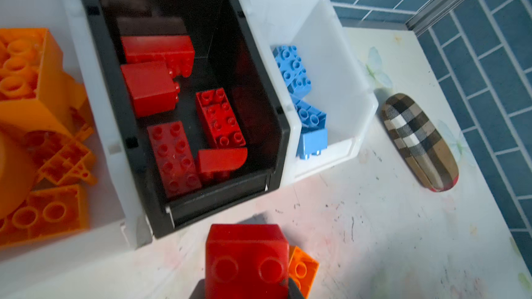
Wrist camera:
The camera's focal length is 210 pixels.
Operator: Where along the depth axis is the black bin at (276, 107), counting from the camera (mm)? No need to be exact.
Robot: 170 mm.
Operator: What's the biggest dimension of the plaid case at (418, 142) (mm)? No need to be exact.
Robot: 160 mm.
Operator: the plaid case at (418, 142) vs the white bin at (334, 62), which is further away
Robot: The plaid case.
